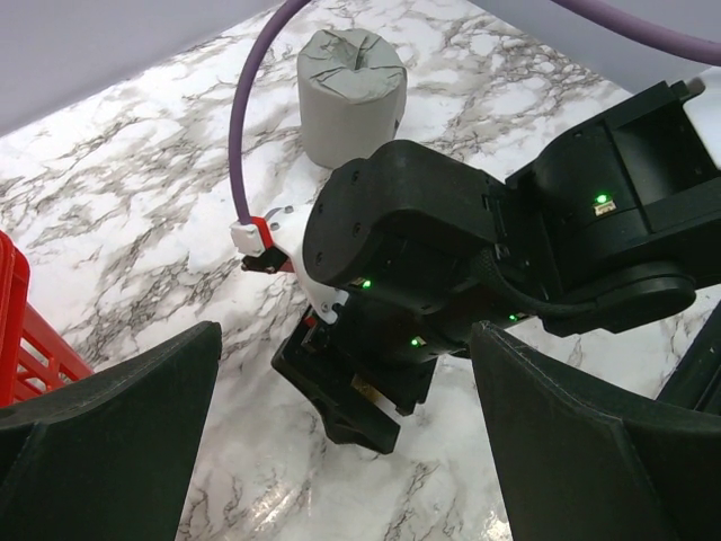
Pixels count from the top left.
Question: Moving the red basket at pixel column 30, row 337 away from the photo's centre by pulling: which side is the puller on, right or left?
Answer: Left.

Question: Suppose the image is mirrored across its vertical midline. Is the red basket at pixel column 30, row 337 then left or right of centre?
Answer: Right.

